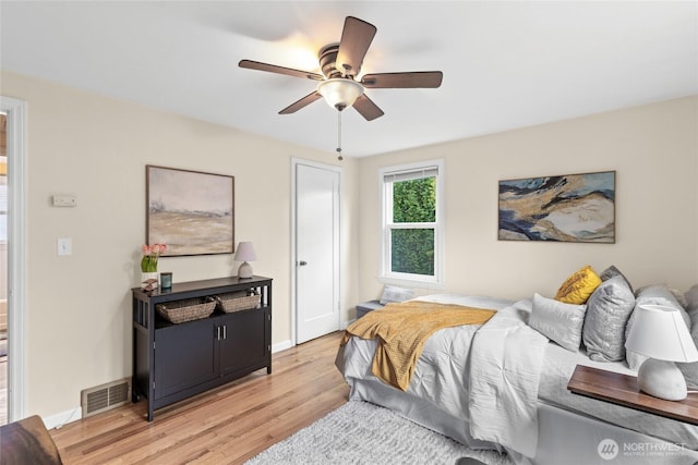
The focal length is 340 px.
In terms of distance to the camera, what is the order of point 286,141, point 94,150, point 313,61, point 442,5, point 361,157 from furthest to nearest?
point 361,157 > point 286,141 > point 94,150 > point 313,61 > point 442,5

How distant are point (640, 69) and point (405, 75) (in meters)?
1.63

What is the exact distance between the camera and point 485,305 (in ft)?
10.4

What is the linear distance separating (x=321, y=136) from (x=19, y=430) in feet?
10.4

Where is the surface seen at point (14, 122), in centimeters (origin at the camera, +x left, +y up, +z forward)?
(218, 72, 222)

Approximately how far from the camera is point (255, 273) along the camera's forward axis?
3.60m

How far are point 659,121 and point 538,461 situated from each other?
2.70 m

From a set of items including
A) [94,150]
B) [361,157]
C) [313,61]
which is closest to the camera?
[313,61]

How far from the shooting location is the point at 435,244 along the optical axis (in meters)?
4.09

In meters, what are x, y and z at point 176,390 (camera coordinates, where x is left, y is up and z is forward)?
(1.29, -1.18, 2.54)

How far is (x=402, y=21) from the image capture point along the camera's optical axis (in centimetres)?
168

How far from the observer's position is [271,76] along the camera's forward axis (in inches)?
88.9

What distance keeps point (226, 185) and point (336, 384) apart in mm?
2136

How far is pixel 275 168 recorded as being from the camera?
3.78 metres

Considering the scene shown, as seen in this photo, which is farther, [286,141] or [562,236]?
[286,141]

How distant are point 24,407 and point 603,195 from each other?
4.64m

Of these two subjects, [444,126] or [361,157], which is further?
[361,157]

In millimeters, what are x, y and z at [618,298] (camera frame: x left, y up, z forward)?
(-1550, -382, 1955)

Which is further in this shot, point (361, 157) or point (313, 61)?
point (361, 157)

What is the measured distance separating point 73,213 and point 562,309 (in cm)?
340

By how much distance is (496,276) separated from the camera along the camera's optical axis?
3586 mm

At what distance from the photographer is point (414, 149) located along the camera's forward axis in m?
4.20

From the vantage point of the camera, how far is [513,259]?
347cm
